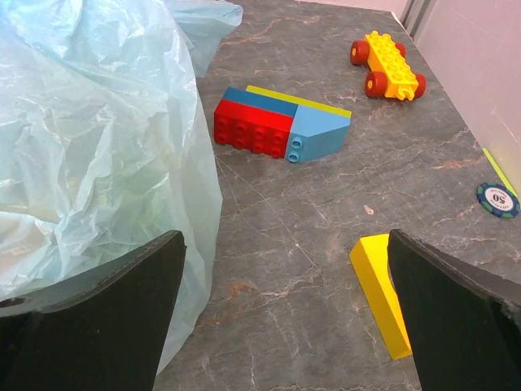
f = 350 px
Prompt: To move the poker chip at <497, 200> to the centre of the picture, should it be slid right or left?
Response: left

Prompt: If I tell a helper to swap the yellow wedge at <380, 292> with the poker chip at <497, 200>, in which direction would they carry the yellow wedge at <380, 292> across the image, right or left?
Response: right

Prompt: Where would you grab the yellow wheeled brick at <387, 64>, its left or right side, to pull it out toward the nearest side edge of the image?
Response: right

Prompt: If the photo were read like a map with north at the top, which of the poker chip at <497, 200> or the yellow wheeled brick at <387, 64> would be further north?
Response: the yellow wheeled brick

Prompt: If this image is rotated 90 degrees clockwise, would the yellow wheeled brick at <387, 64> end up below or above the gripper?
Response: below

